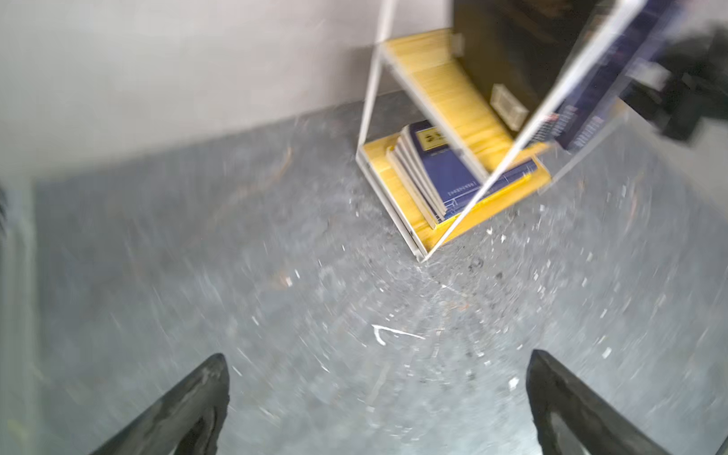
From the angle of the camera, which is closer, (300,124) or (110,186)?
(110,186)

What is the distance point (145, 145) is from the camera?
479 mm

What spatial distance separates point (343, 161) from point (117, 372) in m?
0.381

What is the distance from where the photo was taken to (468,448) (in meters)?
0.366

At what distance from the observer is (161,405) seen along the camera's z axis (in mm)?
76

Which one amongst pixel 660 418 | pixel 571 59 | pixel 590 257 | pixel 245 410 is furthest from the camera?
pixel 590 257

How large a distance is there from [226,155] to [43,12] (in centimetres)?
23.2

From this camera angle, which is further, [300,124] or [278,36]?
[300,124]

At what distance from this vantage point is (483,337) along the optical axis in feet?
1.379

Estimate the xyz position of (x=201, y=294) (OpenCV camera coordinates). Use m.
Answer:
(-0.205, 0.077, 0.401)

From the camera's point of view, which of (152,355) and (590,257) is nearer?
(152,355)

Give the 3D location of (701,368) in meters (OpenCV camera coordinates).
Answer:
(0.504, 0.196, 0.440)

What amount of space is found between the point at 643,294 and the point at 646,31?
1.516ft

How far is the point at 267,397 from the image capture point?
36.3cm

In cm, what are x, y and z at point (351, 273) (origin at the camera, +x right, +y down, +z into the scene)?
(-1.7, 5.8, 43.6)

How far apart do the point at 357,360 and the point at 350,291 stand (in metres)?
0.081

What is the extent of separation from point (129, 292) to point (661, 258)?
0.829m

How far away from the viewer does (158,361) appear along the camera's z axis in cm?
36.5

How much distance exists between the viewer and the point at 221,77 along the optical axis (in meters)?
0.452

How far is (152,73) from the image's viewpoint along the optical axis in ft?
1.340

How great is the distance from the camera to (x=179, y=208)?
1.457ft

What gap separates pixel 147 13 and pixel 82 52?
88 millimetres

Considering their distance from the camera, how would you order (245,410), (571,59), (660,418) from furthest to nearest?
(660,418), (245,410), (571,59)
